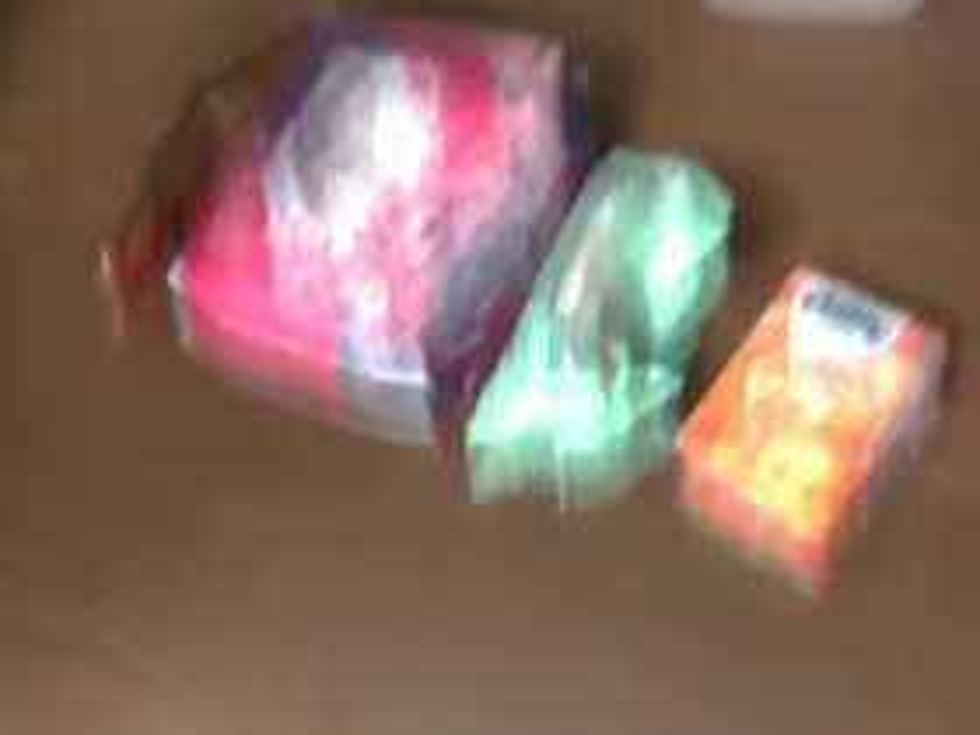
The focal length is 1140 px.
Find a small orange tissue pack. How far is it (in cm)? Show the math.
Pixel: (813, 421)
Edges: (731, 537), (895, 305)
Size in the image = √((895 - 731)² + (537 - 305)²) = 284 px
True size ≈ 9.1 cm
Depth = focal length · true size / size in the image = 1140 · 9.1 / 284 = 36.5 cm
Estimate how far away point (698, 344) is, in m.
0.408
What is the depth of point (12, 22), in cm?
60.6
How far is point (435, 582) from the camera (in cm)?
42.0
